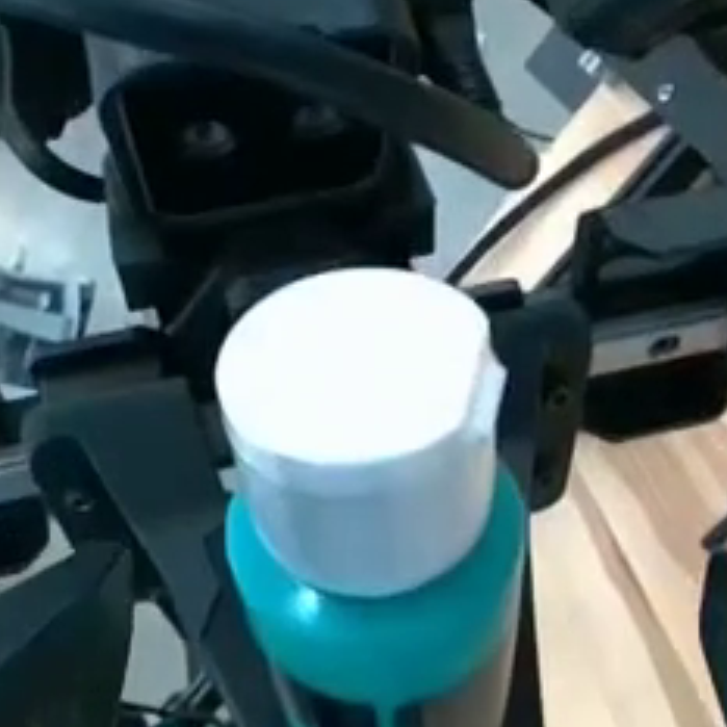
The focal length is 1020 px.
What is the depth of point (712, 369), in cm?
20.6
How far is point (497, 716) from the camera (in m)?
0.126
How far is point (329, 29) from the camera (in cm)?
14.4
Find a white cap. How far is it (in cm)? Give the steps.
Pixel: (357, 375)
Edges: (334, 271), (409, 587)
Size in the image = √((409 - 334)² + (587 - 271)²) = 325 px
Real size ≈ 3.3 cm
Depth = focal length · real size / size in the image = 1020 · 3.3 / 325 = 10.4 cm
